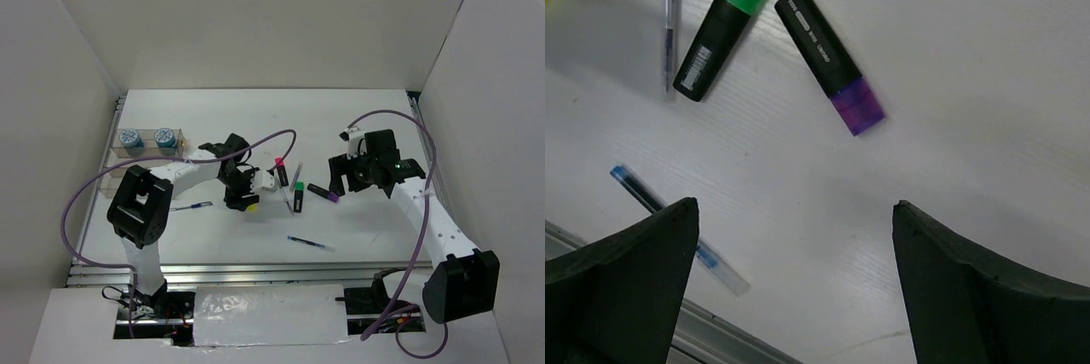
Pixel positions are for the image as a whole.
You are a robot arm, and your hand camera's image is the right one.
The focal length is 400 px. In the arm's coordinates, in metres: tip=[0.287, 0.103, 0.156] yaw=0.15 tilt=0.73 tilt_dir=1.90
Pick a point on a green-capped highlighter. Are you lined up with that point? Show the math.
Green-capped highlighter: at (720, 29)
Going straight down, the gripper lands at: (833, 152)
Error right in the image ≈ -0.077 m
Error up in the image ≈ 0.086 m
Image right, in the arm's axes = (cos(yaw), sin(yaw)) = (cos(0.15), sin(0.15)) = (0.989, 0.149)
Image up, in the arm's axes = (-sin(yaw), cos(yaw)) = (-0.149, 0.989)
Move = error right × image right + error up × image up = -0.077 × (0.989, 0.149) + 0.086 × (-0.149, 0.989) = (-0.089, 0.074) m
Goal = tip + move = (0.287, 0.103) + (-0.089, 0.074) = (0.198, 0.177) m
Distance to move = √((-0.089)² + 0.074²) = 0.116 m
Lined up (within 0.02 m)? 0.116 ≥ 0.02, so no
